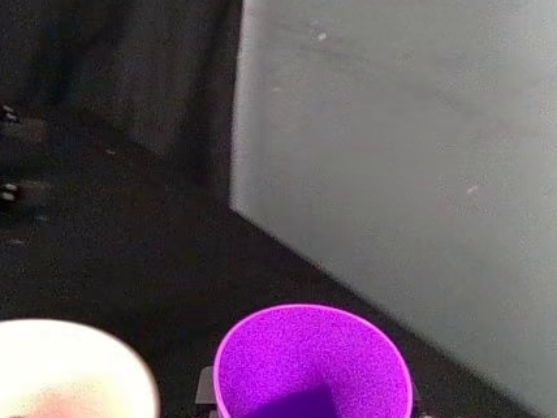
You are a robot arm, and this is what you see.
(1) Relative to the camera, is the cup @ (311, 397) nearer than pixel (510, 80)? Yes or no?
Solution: Yes
